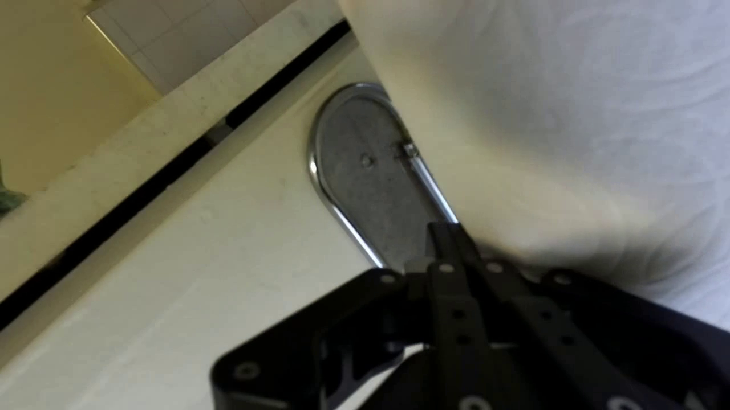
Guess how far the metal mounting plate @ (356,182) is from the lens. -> 17.8cm from the camera.
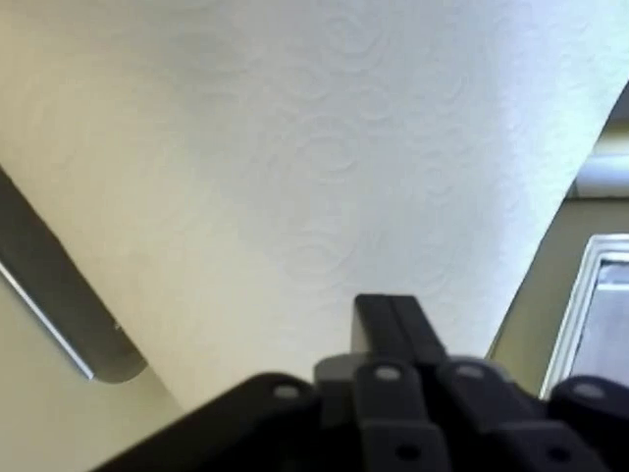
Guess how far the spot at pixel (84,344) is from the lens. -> 31.8cm from the camera.
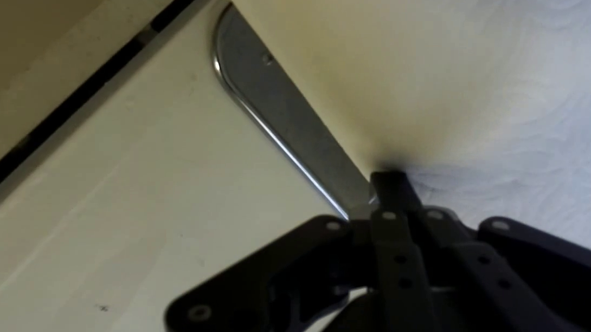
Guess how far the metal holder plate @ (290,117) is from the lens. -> 22.3cm from the camera.
